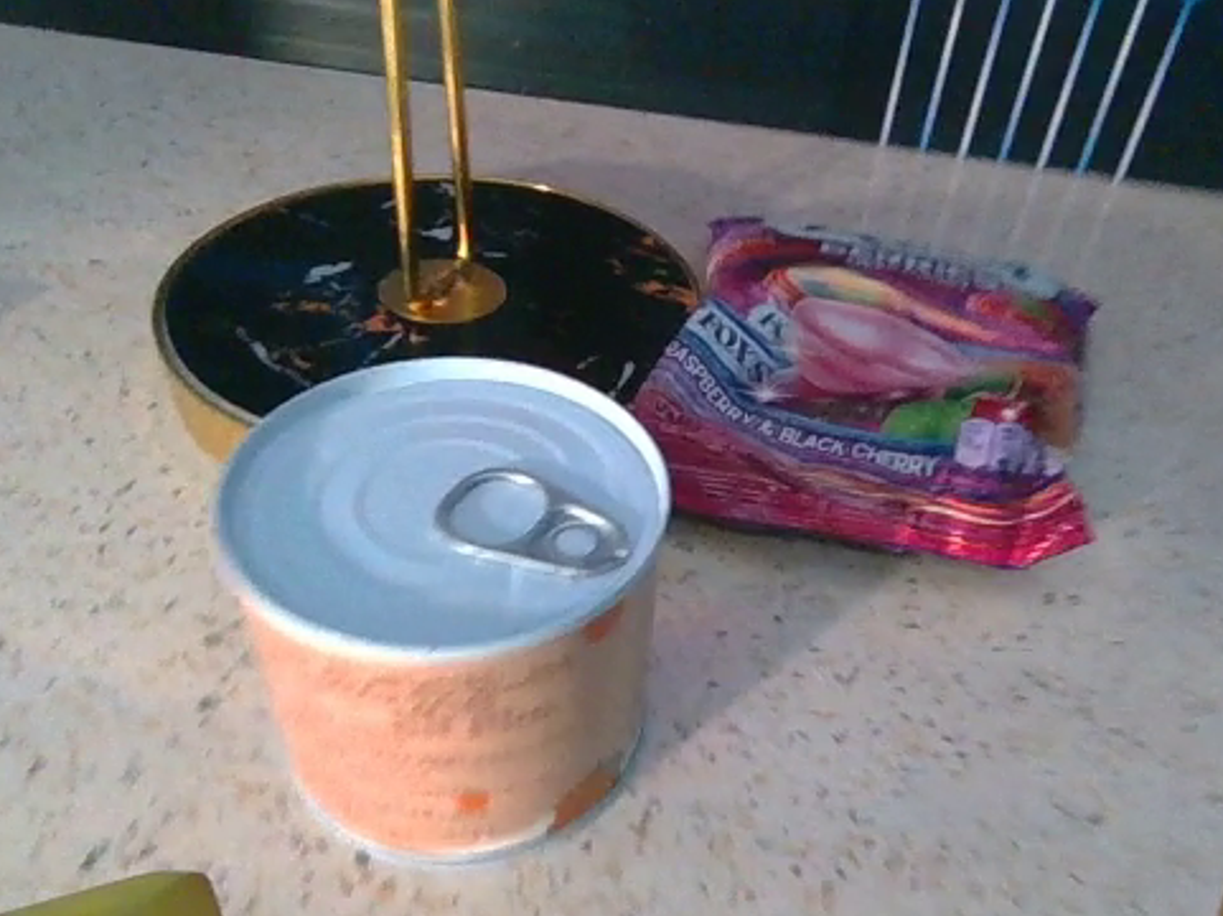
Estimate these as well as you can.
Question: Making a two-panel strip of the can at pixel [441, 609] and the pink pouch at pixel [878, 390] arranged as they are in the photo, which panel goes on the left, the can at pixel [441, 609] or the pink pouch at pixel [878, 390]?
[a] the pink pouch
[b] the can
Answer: b

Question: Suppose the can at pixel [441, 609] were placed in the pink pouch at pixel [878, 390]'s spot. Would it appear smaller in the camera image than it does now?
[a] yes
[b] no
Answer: a

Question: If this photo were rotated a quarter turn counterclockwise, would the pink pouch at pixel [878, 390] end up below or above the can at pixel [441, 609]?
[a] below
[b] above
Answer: b

